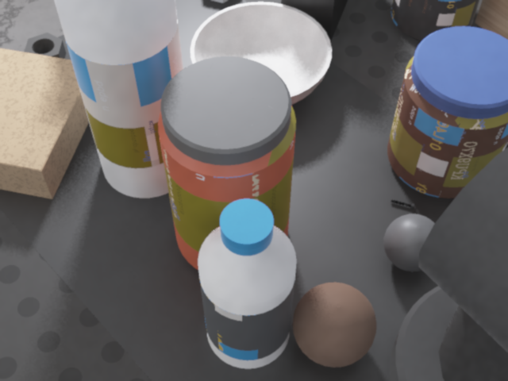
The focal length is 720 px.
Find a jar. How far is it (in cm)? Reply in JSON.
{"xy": [225, 144], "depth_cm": 41.6}
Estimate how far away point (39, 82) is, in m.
0.603
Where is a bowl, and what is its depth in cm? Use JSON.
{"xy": [268, 42], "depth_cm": 67.2}
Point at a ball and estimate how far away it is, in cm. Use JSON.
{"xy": [334, 325], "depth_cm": 45.9}
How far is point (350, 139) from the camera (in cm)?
61.7
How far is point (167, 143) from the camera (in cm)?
43.9
